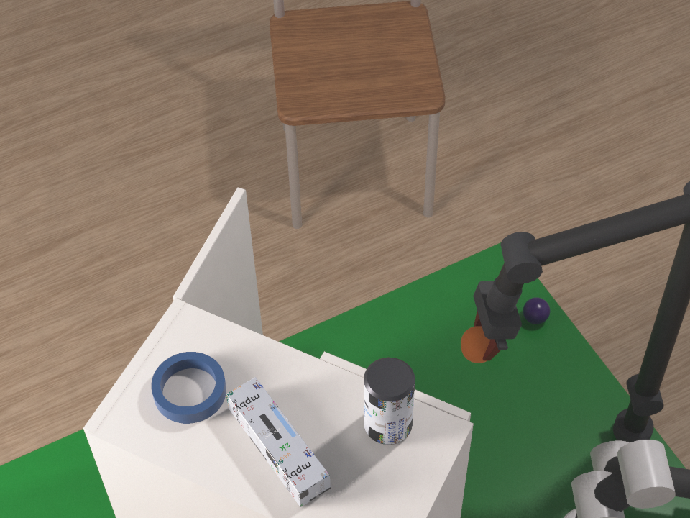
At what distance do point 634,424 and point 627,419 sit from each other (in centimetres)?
1.8

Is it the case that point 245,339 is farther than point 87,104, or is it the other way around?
point 87,104

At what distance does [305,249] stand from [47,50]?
46.46 inches

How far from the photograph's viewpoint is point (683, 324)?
11.071 ft

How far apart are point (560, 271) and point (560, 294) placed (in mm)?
79

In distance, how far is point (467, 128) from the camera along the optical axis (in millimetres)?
3817

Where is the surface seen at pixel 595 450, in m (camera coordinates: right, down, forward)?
(0.463, 0.354, 2.311)

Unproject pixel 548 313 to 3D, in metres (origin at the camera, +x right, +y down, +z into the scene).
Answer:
(0.424, 0.113, 2.613)

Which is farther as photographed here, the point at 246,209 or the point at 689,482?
the point at 689,482

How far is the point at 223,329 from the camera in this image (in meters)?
1.798

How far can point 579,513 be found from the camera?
2204 mm

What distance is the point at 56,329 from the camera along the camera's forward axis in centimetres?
339.2

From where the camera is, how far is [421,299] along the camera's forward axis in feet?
8.816

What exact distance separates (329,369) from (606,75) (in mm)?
2459

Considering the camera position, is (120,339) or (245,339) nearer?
(245,339)

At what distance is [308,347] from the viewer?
2618 mm

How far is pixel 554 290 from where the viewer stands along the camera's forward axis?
344.9 centimetres

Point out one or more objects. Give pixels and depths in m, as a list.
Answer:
- box [278, 442]: 1.643 m
- ball [536, 311]: 2.603 m
